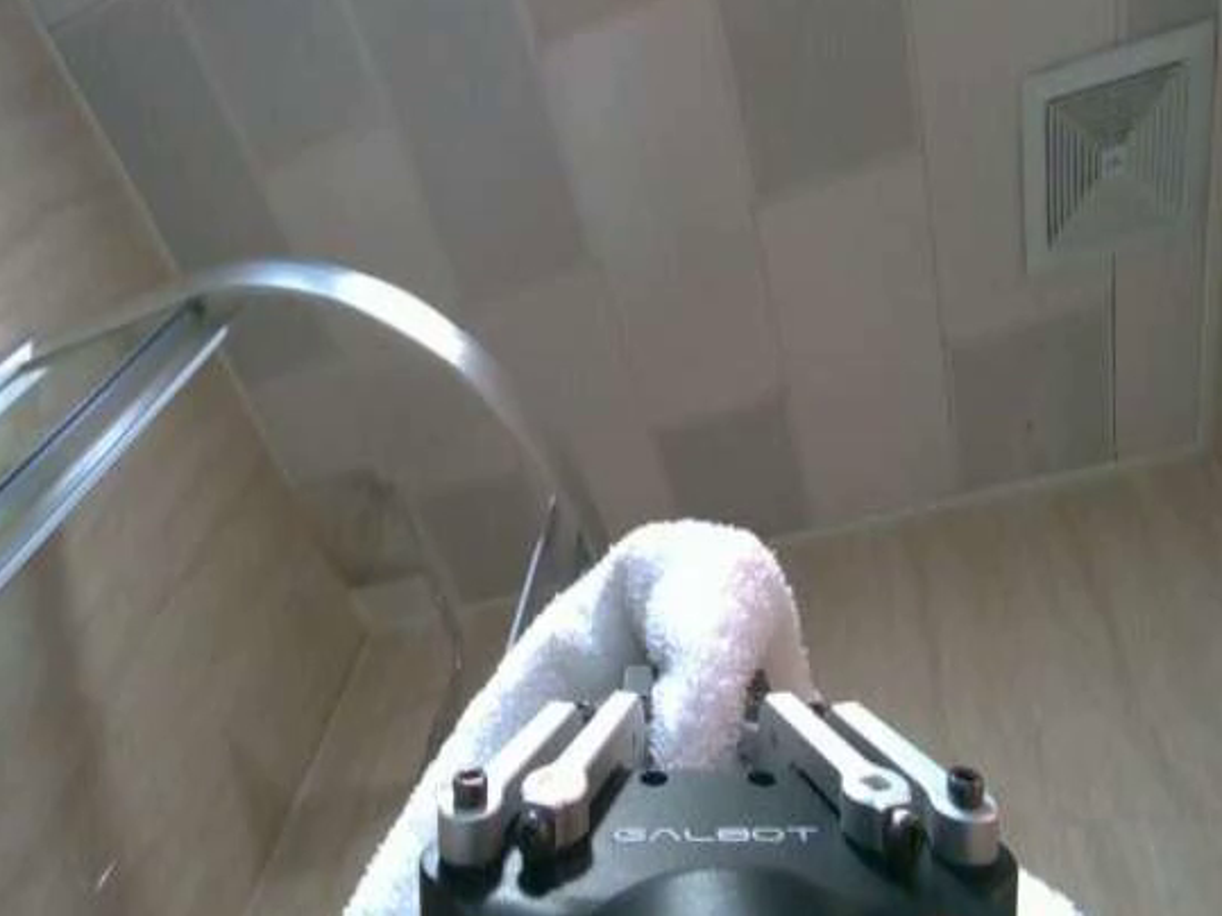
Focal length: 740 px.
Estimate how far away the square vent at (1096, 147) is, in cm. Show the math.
Physical size ≈ 30.0 cm
Endpoints: (1023, 147), (1207, 147)
Size in pixels = 1207 - 1023 = 184 px
Depth = focal length · physical size / size in pixels = 740 · 30.0 / 184 = 120.7 cm
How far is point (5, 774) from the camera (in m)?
1.161
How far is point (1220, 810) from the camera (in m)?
1.075
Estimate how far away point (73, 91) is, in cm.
145.2
